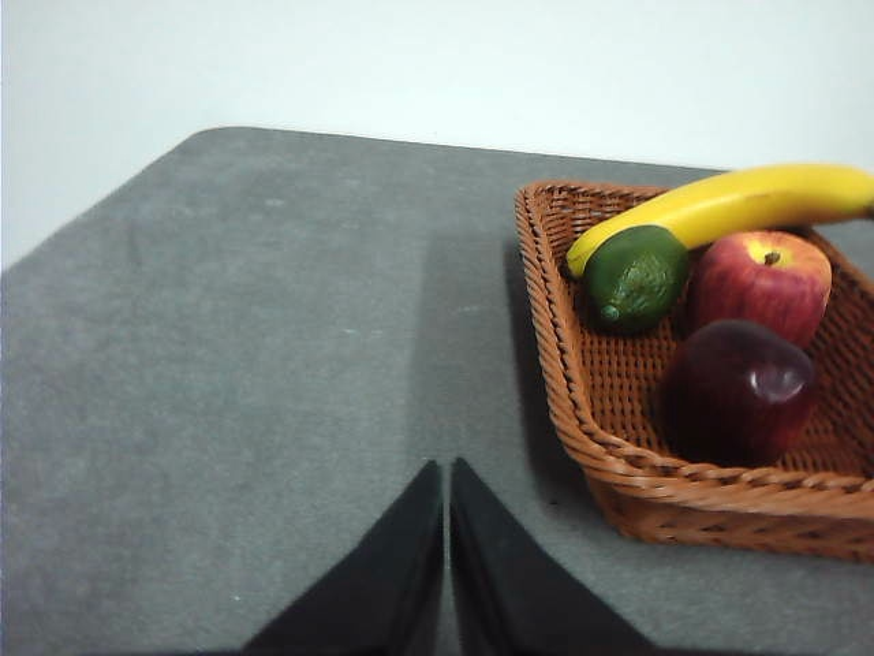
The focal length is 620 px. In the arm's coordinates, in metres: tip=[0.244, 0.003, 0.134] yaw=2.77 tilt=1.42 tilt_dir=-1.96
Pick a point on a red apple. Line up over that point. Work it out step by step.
Red apple: at (761, 280)
Going straight down, the gripper lands: below the picture
Gap right in the picture: about 0.163 m
Gap up in the picture: about 0.196 m
Picture right, in the arm's axes = (cos(yaw), sin(yaw)) = (cos(2.77), sin(2.77)) = (-0.932, 0.363)
Picture up, in the arm's axes = (-sin(yaw), cos(yaw)) = (-0.363, -0.932)
Move = gap right * picture right + gap up * picture up = 0.163 * (-0.932, 0.363) + 0.196 * (-0.363, -0.932) = (-0.223, -0.124) m
Goal = tip + move = (0.244, 0.003) + (-0.223, -0.124) = (0.021, -0.121) m
Distance to move = sqrt((-0.223)^2 + (-0.124)^2) = 0.255 m
Lined up to begin with (within 0.02 m)? 0.255 >= 0.02, so no
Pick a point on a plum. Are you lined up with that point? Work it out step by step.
Plum: at (738, 390)
Going straight down, the gripper lands: below the picture
Gap right in the picture: about 0.122 m
Gap up in the picture: about 0.116 m
Picture right, in the arm's axes = (cos(yaw), sin(yaw)) = (cos(2.77), sin(2.77)) = (-0.932, 0.363)
Picture up, in the arm's axes = (-sin(yaw), cos(yaw)) = (-0.363, -0.932)
Move = gap right * picture right + gap up * picture up = 0.122 * (-0.932, 0.363) + 0.116 * (-0.363, -0.932) = (-0.156, -0.064) m
Goal = tip + move = (0.244, 0.003) + (-0.156, -0.064) = (0.088, -0.061) m
Distance to move = sqrt((-0.156)^2 + (-0.064)^2) = 0.169 m
Lined up (within 0.02 m)? 0.169 >= 0.02, so no
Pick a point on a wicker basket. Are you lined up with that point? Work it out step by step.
Wicker basket: at (642, 472)
Going straight down, the gripper lands: below the picture
Gap right in the picture: about 0.070 m
Gap up in the picture: about 0.068 m
Picture right, in the arm's axes = (cos(yaw), sin(yaw)) = (cos(2.77), sin(2.77)) = (-0.932, 0.363)
Picture up, in the arm's axes = (-sin(yaw), cos(yaw)) = (-0.363, -0.932)
Move = gap right * picture right + gap up * picture up = 0.070 * (-0.932, 0.363) + 0.068 * (-0.363, -0.932) = (-0.090, -0.038) m
Goal = tip + move = (0.244, 0.003) + (-0.090, -0.038) = (0.154, -0.035) m
Distance to move = sqrt((-0.090)^2 + (-0.038)^2) = 0.098 m
Lined up (within 0.02 m)? 0.098 >= 0.02, so no
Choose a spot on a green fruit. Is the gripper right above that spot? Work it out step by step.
Green fruit: at (635, 278)
Going straight down, the gripper lands: below the picture
Gap right in the picture: about 0.110 m
Gap up in the picture: about 0.223 m
Picture right, in the arm's axes = (cos(yaw), sin(yaw)) = (cos(2.77), sin(2.77)) = (-0.932, 0.363)
Picture up, in the arm's axes = (-sin(yaw), cos(yaw)) = (-0.363, -0.932)
Move = gap right * picture right + gap up * picture up = 0.110 * (-0.932, 0.363) + 0.223 * (-0.363, -0.932) = (-0.183, -0.168) m
Goal = tip + move = (0.244, 0.003) + (-0.183, -0.168) = (0.061, -0.165) m
Distance to move = sqrt((-0.183)^2 + (-0.168)^2) = 0.248 m
Lined up (within 0.02 m)? 0.248 >= 0.02, so no
